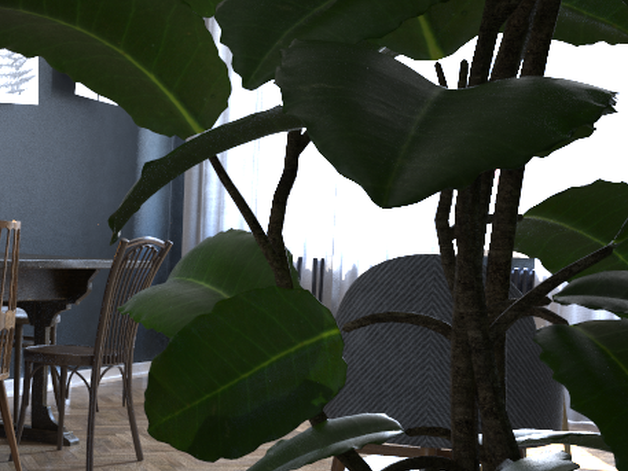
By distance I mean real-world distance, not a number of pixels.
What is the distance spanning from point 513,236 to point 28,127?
17.9 feet

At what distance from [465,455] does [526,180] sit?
6052 millimetres

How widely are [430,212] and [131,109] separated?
5.70 meters

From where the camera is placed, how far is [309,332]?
2.46ft

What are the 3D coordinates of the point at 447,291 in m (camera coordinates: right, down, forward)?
(0.30, 0.13, 2.83)

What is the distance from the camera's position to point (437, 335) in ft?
9.36

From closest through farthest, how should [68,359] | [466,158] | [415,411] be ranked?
[466,158]
[415,411]
[68,359]

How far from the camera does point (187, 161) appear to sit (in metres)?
0.70

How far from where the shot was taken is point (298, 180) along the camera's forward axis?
22.3 feet

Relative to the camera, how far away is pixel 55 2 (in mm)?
737

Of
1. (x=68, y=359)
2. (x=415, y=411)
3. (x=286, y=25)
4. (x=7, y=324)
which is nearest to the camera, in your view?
(x=286, y=25)

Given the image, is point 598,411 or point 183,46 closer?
point 598,411

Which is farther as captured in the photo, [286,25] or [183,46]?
[183,46]

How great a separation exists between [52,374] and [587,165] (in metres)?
2.78

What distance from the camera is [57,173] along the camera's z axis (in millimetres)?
6216

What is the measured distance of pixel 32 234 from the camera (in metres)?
6.04

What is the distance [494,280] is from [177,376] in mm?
205

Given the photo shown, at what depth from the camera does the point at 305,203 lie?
6.81 meters

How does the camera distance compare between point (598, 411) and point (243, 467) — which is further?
point (243, 467)

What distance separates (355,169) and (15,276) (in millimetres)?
3438

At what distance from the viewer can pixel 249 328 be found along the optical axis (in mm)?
752

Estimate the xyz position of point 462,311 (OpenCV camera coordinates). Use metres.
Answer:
(0.09, 0.04, 0.73)

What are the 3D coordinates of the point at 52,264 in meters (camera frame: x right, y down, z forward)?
(-0.89, 0.10, 4.10)
